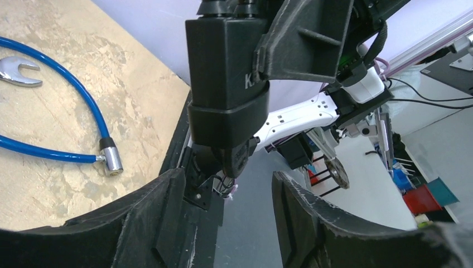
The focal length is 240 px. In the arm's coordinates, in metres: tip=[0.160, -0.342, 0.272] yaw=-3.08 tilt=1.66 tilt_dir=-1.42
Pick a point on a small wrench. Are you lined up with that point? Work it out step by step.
Small wrench: pixel (12, 62)
Spot straight below the gripper: below the image
Gap right in the image ≈ -0.199 m
Gap up in the image ≈ 0.227 m
Image right, in the arm's axes = (cos(yaw), sin(yaw)) = (cos(-3.08), sin(-3.08)) = (-0.998, -0.062)
Image up, in the arm's axes = (-sin(yaw), cos(yaw)) = (0.062, -0.998)
Move = gap right * image right + gap up * image up = -0.199 * (-0.998, -0.062) + 0.227 * (0.062, -0.998) = (0.213, -0.214) m
New position = tip + move = (0.160, -0.342) + (0.213, -0.214) = (0.373, -0.556) m
Length of the move = sqrt(0.213^2 + (-0.214)^2) = 0.302 m
Lined up (within 0.02 m)? 0.302 >= 0.02, so no
